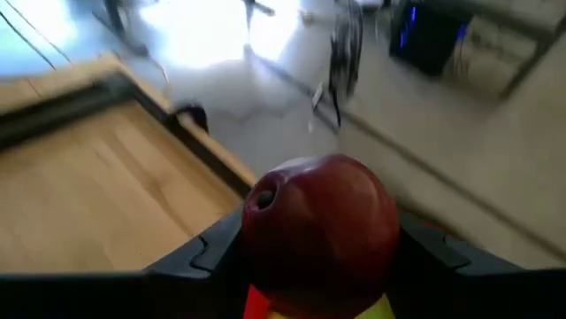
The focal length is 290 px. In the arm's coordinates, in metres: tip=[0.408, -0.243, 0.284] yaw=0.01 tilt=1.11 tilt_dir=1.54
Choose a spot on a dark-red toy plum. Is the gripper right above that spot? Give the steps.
Dark-red toy plum: at (319, 232)
Spot straight below the gripper: (317, 208)
Offset right in the image ~ -0.005 m
Offset up in the image ~ -0.026 m
Image right, in the arm's axes = (cos(yaw), sin(yaw)) = (cos(0.01), sin(0.01)) = (1.000, 0.010)
Image up, in the arm's axes = (-sin(yaw), cos(yaw)) = (-0.010, 1.000)
Move = offset right * image right + offset up * image up = -0.005 * (1.000, 0.010) + (-0.026) * (-0.010, 1.000) = (-0.005, -0.026) m
New position = tip + move = (0.408, -0.243) + (-0.005, -0.026) = (0.403, -0.269) m
Distance to move = sqrt((-0.005)**2 + (-0.026)**2) = 0.026 m
Lined up (within 0.02 m)? 0.026 >= 0.02, so no
